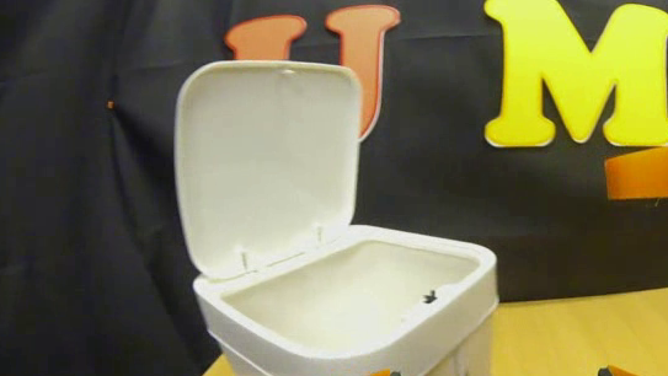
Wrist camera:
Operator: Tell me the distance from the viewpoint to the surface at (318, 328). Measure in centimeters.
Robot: approximately 39.8 centimeters
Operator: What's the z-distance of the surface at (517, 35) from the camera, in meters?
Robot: approximately 0.535 meters
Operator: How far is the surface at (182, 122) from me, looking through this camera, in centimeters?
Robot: approximately 28.3 centimeters
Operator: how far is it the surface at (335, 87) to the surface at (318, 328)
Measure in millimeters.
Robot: approximately 276 millimeters
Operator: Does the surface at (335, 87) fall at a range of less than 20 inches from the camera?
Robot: yes
